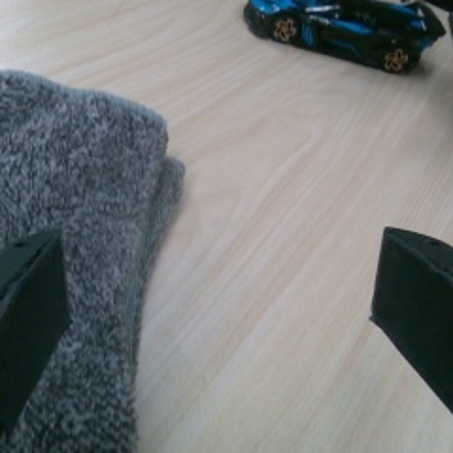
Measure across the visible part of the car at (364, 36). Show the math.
Real span ≈ 13.3 cm
Opposite edges: (259, 36), (440, 36)
Span in the image = 440 − 259 = 181 px
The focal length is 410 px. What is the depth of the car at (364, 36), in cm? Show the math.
Depth = focal length × real span / span in the image = 410 × 13.3 / 181 = 30.1 cm
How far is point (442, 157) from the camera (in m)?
0.27
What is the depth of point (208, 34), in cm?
30.9
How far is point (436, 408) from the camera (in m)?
0.16
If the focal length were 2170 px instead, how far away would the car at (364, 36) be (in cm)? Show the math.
Depth = focal length × real span / span in the image = 2170 × 13.3 / 181 = 159.5 cm
